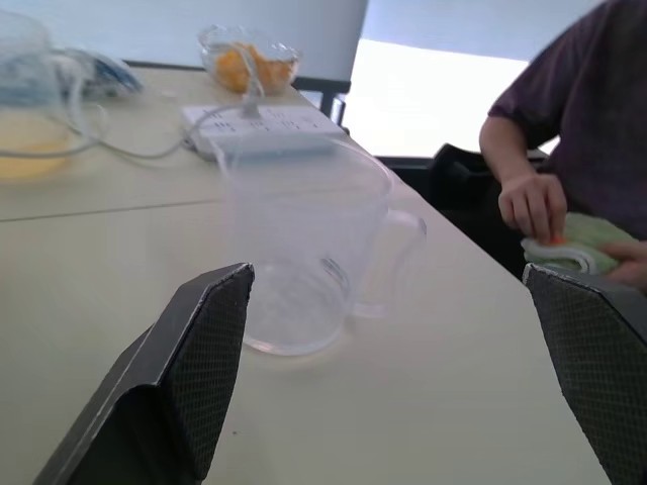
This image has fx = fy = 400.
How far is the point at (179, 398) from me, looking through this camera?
6.0 cm.

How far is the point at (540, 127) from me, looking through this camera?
75.3 cm.

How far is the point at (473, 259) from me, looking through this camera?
36.4 cm.

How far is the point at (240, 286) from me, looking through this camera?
9.0 cm.

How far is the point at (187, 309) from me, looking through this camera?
7.1 cm.

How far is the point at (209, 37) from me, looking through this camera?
61.2 cm.

